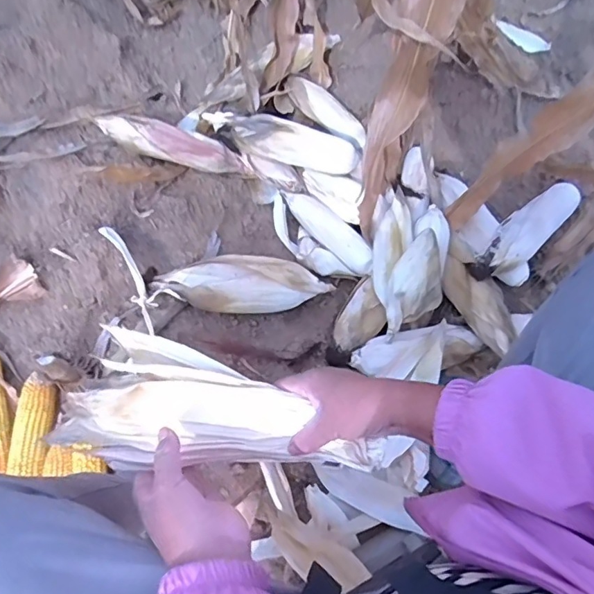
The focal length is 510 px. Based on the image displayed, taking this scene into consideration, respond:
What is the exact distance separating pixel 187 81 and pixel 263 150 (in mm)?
372

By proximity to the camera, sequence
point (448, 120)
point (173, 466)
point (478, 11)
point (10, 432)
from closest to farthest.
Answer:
1. point (173, 466)
2. point (10, 432)
3. point (478, 11)
4. point (448, 120)

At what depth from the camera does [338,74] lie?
114.0cm

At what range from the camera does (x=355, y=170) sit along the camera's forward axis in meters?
0.99

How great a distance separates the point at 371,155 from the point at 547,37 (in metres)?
0.66

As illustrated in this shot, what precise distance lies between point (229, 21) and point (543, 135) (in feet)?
2.67

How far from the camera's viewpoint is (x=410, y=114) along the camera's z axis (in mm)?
882

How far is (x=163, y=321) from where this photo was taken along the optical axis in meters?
0.83

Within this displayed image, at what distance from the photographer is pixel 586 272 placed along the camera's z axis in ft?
1.65

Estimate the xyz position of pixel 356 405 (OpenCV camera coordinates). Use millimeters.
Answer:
(51, 92, 431)

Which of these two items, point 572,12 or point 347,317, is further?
point 572,12

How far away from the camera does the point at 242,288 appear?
2.724ft

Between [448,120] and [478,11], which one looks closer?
[478,11]

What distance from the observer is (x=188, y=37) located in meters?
1.27

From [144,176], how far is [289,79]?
1.384 feet

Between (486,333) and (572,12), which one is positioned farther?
(572,12)

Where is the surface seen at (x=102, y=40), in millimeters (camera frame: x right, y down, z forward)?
(-441, -582, 1154)

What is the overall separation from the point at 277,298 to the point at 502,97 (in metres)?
0.64

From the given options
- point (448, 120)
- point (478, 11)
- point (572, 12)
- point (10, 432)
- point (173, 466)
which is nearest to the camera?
point (173, 466)

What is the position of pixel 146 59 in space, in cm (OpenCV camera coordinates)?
(-35.4, -55.8, 119.5)

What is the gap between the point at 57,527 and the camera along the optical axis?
37.2 cm

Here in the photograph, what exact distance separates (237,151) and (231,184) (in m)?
0.07

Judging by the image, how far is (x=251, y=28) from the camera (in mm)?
1240
